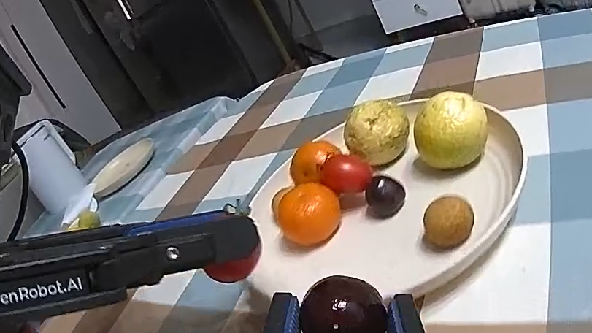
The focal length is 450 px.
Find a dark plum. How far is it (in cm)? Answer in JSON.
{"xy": [342, 312], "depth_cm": 12.2}
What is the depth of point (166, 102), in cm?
258.2
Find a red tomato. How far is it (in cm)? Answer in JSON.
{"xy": [347, 174], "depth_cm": 29.2}
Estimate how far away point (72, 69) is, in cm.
263.4
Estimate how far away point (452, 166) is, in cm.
28.5
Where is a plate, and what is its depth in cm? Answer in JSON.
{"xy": [128, 164], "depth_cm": 94.3}
